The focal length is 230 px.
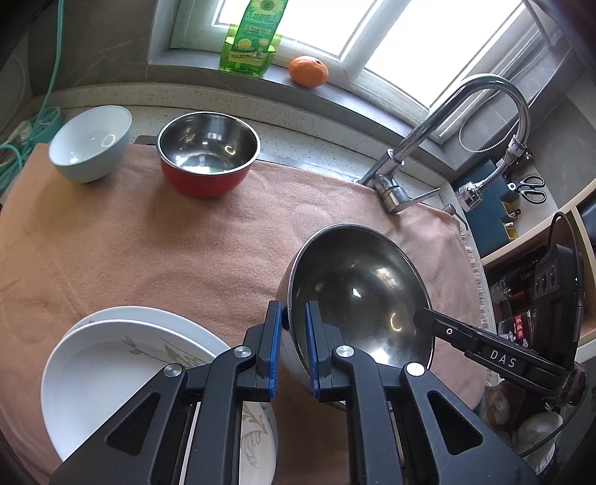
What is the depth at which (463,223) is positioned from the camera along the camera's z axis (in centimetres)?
46.1

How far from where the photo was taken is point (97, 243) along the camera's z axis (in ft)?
0.536

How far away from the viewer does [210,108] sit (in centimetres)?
34.5

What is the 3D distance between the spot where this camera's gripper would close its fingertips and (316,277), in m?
0.048

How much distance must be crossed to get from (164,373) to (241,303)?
14.0 centimetres

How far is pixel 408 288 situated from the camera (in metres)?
0.188

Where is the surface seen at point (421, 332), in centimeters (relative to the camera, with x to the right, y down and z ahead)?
(11.2, 7.4, 16.9)

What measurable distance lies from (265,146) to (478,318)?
55.6 cm

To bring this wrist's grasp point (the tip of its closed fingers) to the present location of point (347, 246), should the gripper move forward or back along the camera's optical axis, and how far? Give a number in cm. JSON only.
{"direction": "forward", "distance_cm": 5.2}

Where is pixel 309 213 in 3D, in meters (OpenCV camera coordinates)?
(0.019, -0.042, 0.283)

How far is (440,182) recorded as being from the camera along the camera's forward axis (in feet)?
1.820

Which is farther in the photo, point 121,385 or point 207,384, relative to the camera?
point 121,385

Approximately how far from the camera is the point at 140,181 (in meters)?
0.210

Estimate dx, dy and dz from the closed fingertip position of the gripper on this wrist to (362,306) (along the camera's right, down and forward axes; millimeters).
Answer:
(59, 15, 53)

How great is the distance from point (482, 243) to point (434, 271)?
0.281m

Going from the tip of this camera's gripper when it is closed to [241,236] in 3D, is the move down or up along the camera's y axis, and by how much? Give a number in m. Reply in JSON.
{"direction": "up", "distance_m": 0.046}

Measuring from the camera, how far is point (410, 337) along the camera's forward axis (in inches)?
6.75

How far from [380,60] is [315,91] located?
0.836 ft

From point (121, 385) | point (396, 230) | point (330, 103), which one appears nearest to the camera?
point (121, 385)

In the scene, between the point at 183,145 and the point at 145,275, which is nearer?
the point at 145,275

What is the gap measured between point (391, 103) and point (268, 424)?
0.655 meters

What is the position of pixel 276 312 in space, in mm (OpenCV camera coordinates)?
(-8, 32, 109)

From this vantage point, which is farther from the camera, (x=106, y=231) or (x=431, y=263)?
(x=431, y=263)

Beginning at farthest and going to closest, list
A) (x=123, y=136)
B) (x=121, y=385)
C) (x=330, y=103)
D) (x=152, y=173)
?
1. (x=330, y=103)
2. (x=152, y=173)
3. (x=123, y=136)
4. (x=121, y=385)

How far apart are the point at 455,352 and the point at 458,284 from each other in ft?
0.452

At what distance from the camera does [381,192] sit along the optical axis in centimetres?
34.2

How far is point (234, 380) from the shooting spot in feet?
0.208
